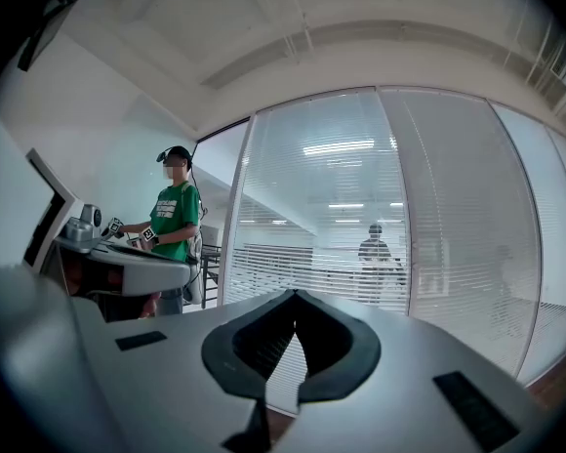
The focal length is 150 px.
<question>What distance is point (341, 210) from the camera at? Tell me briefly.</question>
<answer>The picture puts point (341, 210) at a depth of 25.9 in.</answer>
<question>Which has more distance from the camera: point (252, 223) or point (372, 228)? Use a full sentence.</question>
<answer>Between point (372, 228) and point (252, 223), the object deeper in the scene is point (252, 223).</answer>
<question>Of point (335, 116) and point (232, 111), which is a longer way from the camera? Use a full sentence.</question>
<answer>Seen from the camera, of point (335, 116) and point (232, 111) the further one is point (232, 111).</answer>
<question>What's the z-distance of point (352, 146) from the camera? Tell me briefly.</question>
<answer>Point (352, 146) lies at roughly 26.4 in from the camera.</answer>
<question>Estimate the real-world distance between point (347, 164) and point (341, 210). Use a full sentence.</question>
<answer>Measured point to point, point (347, 164) and point (341, 210) are 9.8 in apart.</answer>
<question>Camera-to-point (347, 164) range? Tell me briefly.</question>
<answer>Point (347, 164) appears at a camera distance of 26.4 in.</answer>
